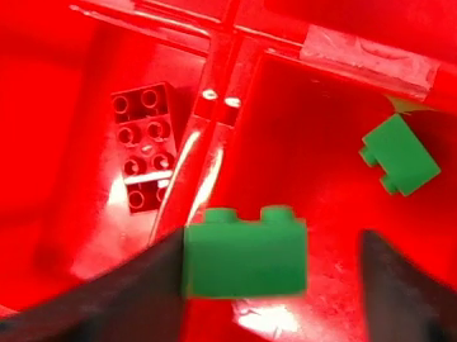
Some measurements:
Prompt: Working rightmost-first in the camera view, which should be grasped before the other, the green lego at (246, 251) or the red lego at (145, 145)?
Options: the red lego | the green lego
Response: the green lego

Prompt: When the gripper slides sideways to push the red lego at (145, 145), which side of the gripper trails, left or right, from the camera's view?
Options: right | left
Response: right

